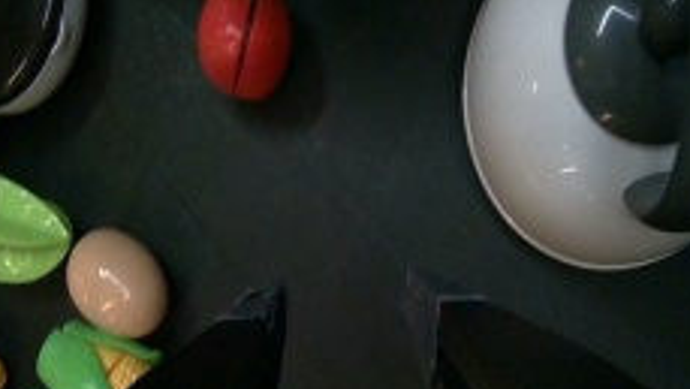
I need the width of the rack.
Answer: I'd need a view that shows the rack, and this one doesn't.
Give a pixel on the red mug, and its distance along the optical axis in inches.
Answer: The camera can't see the red mug from here.
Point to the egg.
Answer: column 116, row 284
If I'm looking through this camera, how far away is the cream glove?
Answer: This image doesn't seem to have a cream glove in it.
